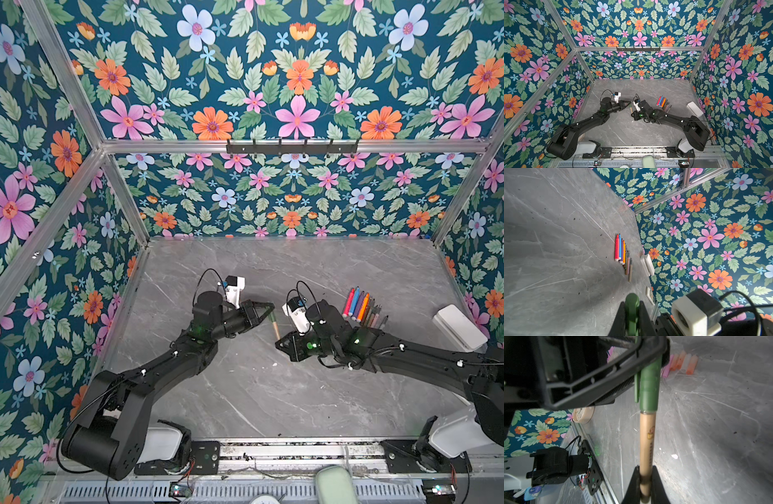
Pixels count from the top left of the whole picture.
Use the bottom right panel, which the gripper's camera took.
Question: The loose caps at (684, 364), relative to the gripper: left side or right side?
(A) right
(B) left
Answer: (A)

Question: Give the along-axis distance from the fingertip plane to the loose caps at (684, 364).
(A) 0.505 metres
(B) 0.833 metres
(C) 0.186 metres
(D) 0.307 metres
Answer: (C)

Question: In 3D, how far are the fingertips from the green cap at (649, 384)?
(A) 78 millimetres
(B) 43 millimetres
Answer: (A)

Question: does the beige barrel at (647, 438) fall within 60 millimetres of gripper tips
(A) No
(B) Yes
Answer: (B)

